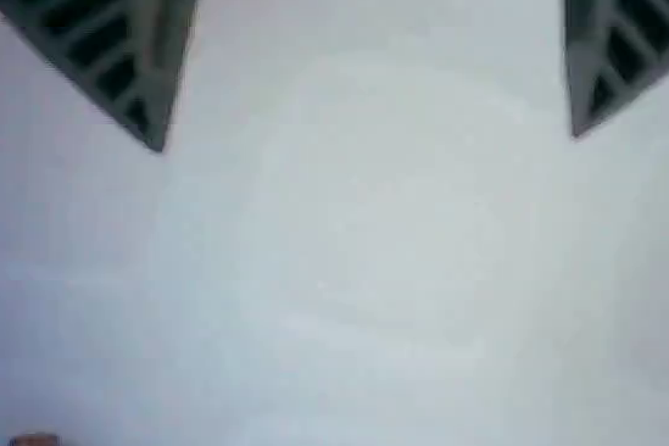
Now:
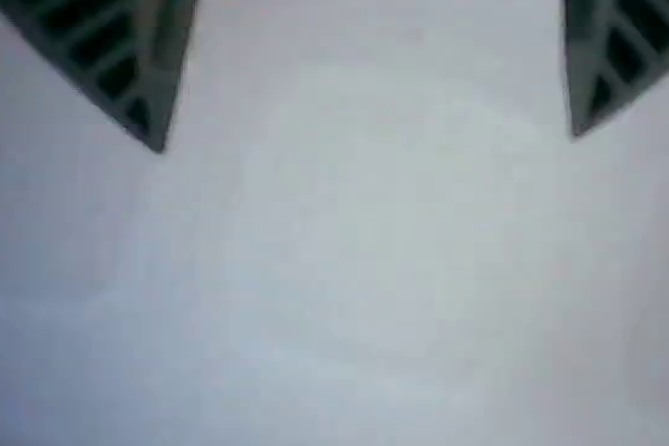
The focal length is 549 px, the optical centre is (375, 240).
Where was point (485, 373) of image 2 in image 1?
[479, 378]
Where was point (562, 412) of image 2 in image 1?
[551, 415]
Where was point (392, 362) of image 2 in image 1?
[391, 367]
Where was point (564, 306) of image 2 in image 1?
[552, 314]
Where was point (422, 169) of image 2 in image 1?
[419, 187]
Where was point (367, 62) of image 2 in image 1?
[368, 89]
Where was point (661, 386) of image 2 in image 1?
[644, 391]
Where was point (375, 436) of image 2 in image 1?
[375, 438]
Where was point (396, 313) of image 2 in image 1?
[395, 321]
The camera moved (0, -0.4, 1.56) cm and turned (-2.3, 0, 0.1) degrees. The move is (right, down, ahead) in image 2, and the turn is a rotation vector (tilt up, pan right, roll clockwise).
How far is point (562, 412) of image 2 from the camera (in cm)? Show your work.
Match in image 1: (551, 415)
Lens distortion: small
Without the rotation = (551, 415) rotated by (2.3, 0, -0.1) degrees = (549, 391)
Disparity in y = 391 - 412 = -21 px
Pixels from centre = 391 - 240 = 151 px
Depth = (focal length * move down - pixels from centre * move ahead) / disparity = (549 * (-0.4) - 151 * 1.56) / (-21) = (-219.6 - 235.56) / (-21) = -455.16 / (-21) = 21.7 cm
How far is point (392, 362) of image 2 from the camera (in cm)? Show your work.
Match in image 1: (391, 367)
Lens distortion: small
Without the rotation = (391, 367) rotated by (2.3, 0, -0.1) degrees = (391, 344)
Disparity in y = 344 - 362 = -18 px
Pixels from centre = 344 - 240 = 104 px
Depth = (focal length * move down - pixels from centre * move ahead) / disparity = (549 * (-0.4) - 104 * 1.56) / (-18) = (-219.6 - 162.24) / (-18) = -381.84 / (-18) = 21.2 cm
